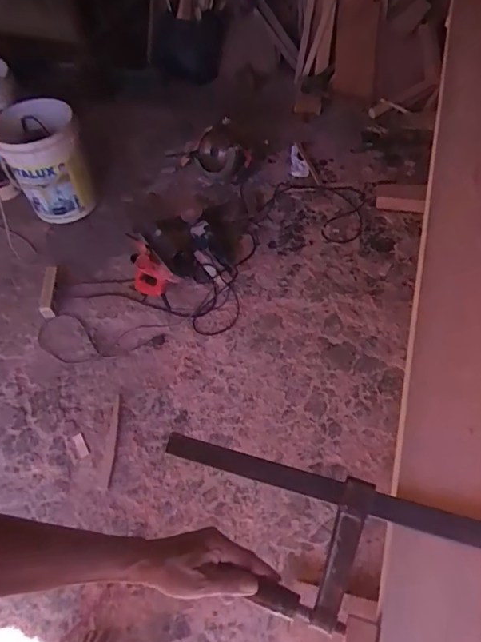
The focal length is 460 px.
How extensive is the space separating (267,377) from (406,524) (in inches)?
37.93

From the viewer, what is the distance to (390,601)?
474 millimetres

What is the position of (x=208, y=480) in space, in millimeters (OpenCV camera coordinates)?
(-89, 450, 1281)

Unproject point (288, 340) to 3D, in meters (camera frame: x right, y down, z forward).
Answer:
(0.160, 0.064, 1.531)

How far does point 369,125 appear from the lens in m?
2.122

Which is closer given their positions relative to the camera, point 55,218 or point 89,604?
point 89,604

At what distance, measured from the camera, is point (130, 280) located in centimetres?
164.9

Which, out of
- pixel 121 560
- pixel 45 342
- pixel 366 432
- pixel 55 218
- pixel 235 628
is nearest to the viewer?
pixel 121 560

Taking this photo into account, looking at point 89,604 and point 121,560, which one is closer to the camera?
point 121,560

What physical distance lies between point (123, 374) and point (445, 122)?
1120mm

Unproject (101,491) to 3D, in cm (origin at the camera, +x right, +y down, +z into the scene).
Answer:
(-39.1, 48.1, 128.1)

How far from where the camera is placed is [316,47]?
2355 millimetres

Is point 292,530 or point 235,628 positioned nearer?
point 235,628

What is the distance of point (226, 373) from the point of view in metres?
1.469

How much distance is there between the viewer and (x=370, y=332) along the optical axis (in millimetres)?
1524

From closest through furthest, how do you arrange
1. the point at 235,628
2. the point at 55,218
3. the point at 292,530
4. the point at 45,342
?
the point at 235,628, the point at 292,530, the point at 45,342, the point at 55,218

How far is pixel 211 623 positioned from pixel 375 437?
0.657 meters

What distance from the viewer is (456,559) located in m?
0.485

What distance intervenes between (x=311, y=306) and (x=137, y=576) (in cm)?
122.9

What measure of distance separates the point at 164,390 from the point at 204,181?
3.092 ft

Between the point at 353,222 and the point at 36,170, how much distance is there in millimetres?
1170

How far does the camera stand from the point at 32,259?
1.702 meters

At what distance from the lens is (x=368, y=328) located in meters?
1.537
